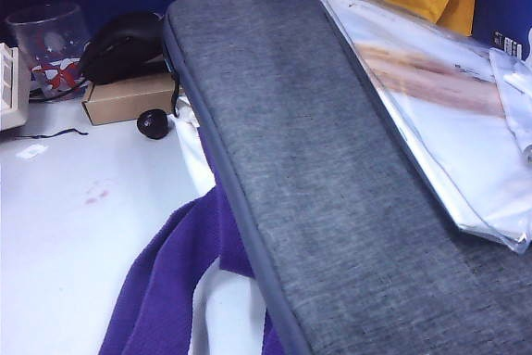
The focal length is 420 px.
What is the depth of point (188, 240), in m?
0.251
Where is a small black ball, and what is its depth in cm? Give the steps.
Location: (153, 122)
Edge pixels: (136, 124), (168, 124)
Size in pixels = 168 - 136 = 32 px
Real size ~ 3.0 cm
Depth = focal length * real size / size in pixels = 420 * 3.0 / 32 = 39.4 cm
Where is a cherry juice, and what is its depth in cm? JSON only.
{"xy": [96, 193], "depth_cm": 36.0}
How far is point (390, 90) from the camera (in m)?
0.237
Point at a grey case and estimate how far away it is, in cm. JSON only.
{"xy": [370, 232], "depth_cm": 18.2}
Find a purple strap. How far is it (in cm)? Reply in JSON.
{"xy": [148, 315], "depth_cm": 20.0}
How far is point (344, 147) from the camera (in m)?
0.229
